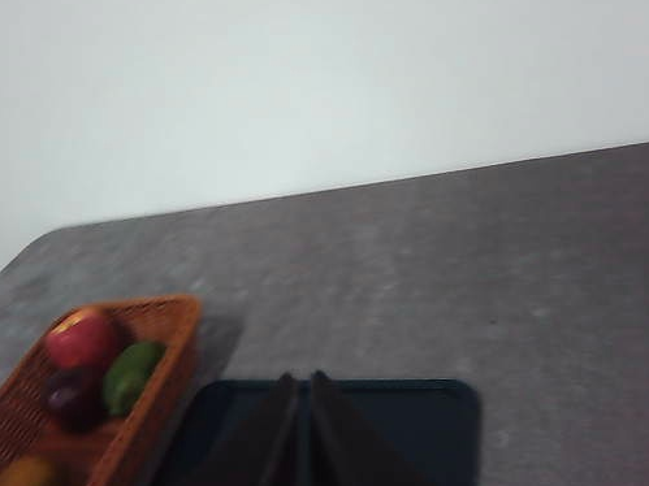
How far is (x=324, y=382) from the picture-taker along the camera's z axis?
115 mm

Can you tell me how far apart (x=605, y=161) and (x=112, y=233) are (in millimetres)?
719

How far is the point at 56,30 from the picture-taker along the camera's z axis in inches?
31.85

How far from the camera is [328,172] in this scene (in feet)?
2.741

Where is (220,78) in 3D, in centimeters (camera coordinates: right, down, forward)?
(-14.1, -22.3, 79.2)

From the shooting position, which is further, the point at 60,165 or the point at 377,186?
the point at 60,165

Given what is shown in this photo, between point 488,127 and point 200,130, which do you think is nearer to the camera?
point 488,127

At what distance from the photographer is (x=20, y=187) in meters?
0.995

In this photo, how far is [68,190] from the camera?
0.973m

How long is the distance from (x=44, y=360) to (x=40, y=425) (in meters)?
0.067

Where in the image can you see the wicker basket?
(165,338)

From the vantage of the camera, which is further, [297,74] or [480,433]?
[297,74]

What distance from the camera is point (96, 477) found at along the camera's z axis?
446 millimetres

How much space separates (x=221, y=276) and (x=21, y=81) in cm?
45.1

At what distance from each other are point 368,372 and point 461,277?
0.476ft

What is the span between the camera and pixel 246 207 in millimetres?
877

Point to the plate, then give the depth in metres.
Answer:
(409,421), 0.471 metres

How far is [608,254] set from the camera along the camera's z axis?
1.861 feet

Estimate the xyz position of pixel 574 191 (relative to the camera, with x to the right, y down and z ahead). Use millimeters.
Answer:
(275, -57, 663)
